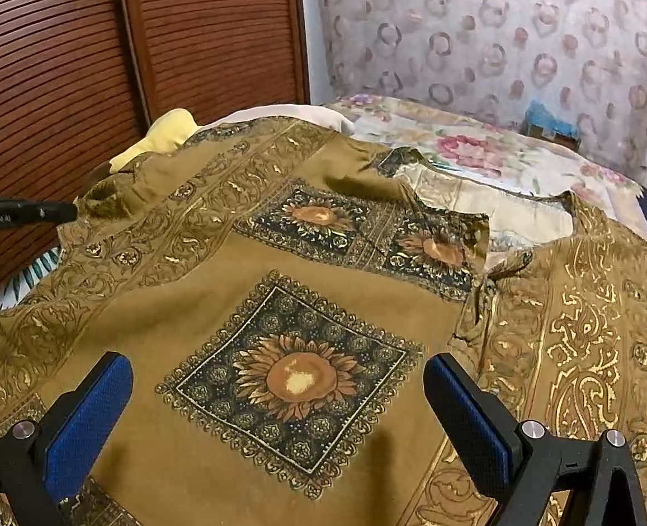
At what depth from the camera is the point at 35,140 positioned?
51.9 cm

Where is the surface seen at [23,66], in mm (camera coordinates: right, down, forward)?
(-604, -413, 422)

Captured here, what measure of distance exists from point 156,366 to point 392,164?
0.282 meters

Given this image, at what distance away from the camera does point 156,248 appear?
24.7 cm

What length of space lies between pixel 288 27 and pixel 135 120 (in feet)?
2.269

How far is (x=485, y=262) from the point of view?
231 mm

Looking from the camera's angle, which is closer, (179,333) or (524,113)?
(179,333)

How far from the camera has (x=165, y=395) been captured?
16.0 centimetres

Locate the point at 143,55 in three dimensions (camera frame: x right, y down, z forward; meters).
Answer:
(-0.420, -0.509, 0.645)

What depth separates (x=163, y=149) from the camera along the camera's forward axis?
0.568 meters

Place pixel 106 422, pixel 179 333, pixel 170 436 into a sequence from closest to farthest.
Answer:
1. pixel 106 422
2. pixel 170 436
3. pixel 179 333

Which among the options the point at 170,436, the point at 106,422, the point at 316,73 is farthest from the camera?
the point at 316,73

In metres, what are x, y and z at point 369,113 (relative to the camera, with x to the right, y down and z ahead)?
(0.189, -0.568, 1.234)

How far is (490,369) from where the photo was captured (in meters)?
0.169

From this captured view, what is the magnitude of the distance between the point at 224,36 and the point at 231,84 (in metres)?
0.161

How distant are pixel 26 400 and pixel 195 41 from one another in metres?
0.943

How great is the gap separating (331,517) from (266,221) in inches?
8.35

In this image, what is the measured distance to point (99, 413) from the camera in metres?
0.077

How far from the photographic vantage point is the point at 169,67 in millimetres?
727

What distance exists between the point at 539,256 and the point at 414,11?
6.359 feet

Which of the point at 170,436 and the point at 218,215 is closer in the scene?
the point at 170,436

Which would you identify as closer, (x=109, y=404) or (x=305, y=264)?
(x=109, y=404)

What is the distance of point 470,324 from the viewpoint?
19.1cm
